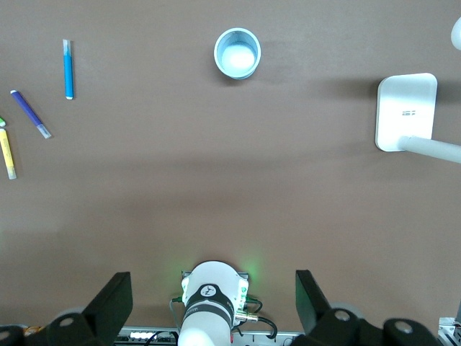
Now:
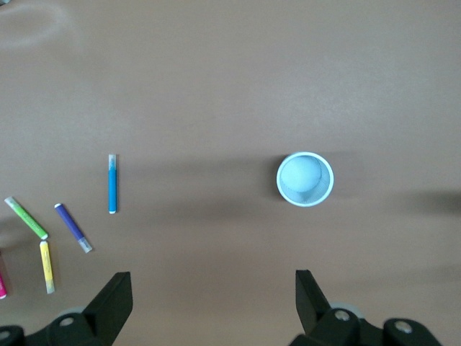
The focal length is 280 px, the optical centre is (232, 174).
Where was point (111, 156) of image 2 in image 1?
[65, 42]
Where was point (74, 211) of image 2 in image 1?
[31, 98]
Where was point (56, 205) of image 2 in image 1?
[12, 92]
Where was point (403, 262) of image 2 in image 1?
[319, 140]
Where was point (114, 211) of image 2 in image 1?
[71, 97]
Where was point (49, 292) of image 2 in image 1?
[11, 178]
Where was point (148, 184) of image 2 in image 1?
[103, 71]
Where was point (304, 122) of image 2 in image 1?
[242, 13]
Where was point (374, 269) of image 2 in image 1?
[297, 147]
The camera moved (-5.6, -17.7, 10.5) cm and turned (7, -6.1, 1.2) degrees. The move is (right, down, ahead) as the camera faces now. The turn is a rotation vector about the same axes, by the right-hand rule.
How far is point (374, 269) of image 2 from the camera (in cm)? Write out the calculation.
In image 1: (297, 147)
Lens distortion: small
With the camera's turn undone = (297, 147) rotated by (-7, 6.1, -1.2) degrees = (329, 179)
Shift in y = 179 − 269 = -90 px
Pixels from centre = 179 − 174 = 5 px
Depth = (focal length × move down − pixels from centre × move ahead) / shift = (280 × (-17.7) − 5 × 10.5) / (-90) = (-4956 − 52.5) / (-90) = -5008.5 / (-90) = 55.6 cm
